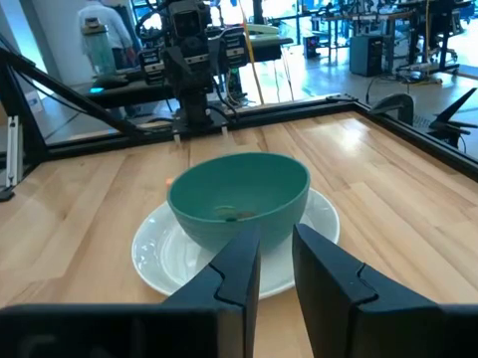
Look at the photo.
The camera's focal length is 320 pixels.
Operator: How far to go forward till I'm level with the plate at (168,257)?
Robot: Approx. 0.21 m.
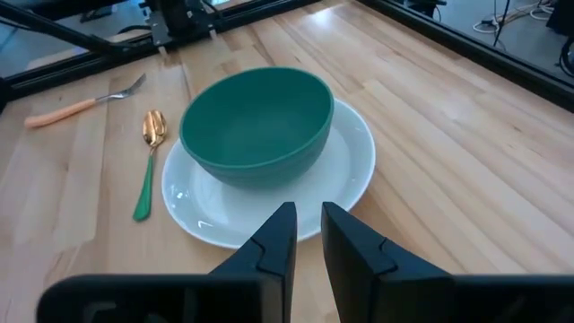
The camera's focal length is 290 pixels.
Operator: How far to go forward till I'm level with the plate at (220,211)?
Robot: Approx. 0.16 m.
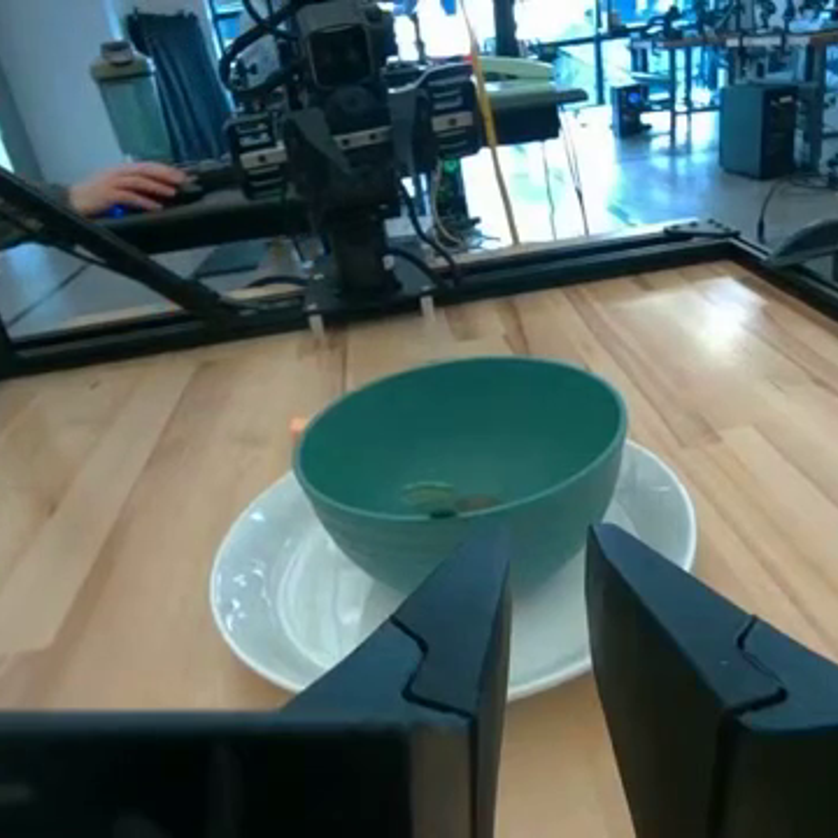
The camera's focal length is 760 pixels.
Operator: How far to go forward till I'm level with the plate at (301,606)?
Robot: Approx. 0.20 m.
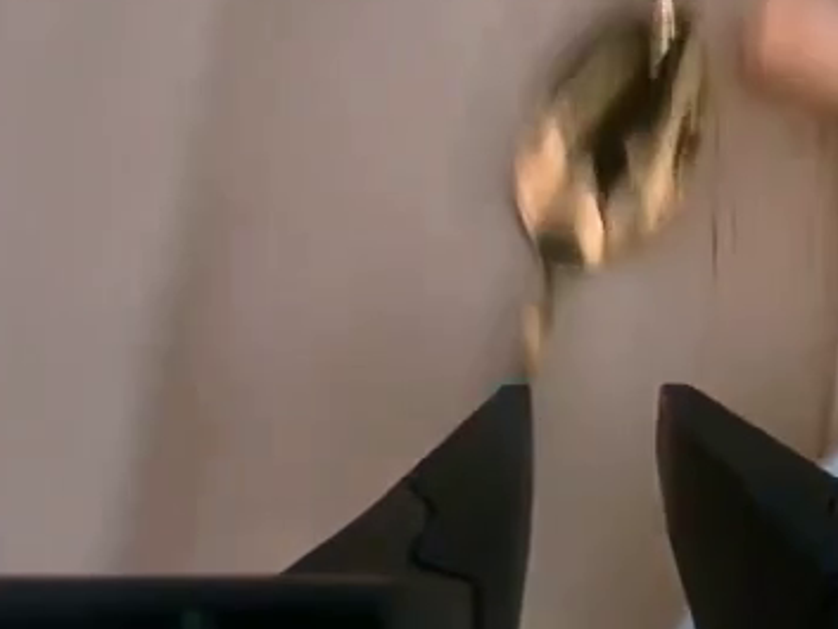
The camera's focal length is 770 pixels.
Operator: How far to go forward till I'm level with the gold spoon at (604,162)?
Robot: Approx. 0.05 m.
